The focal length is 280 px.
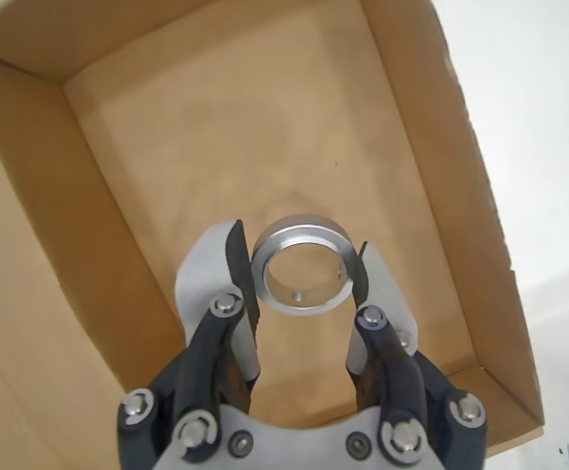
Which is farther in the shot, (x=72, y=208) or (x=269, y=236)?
(x=72, y=208)

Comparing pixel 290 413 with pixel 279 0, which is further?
pixel 290 413

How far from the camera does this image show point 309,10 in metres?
0.180

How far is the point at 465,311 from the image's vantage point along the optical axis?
0.675 feet

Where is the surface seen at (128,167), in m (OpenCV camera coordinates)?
(-0.113, -0.049, 0.205)

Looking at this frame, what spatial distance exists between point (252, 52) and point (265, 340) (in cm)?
20.9

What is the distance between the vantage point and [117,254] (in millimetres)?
191

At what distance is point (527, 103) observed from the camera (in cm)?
18.6

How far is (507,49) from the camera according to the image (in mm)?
181

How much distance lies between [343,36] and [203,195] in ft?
0.462

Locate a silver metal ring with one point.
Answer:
(298,225)

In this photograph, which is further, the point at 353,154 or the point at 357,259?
the point at 353,154

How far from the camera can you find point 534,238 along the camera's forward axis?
0.200m

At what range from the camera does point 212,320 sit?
8.9cm

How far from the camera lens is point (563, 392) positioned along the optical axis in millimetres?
214

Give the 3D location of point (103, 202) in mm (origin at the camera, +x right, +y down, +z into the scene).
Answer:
(-125, -23, 196)

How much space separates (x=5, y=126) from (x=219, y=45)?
13.3cm

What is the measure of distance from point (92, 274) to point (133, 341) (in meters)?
0.049
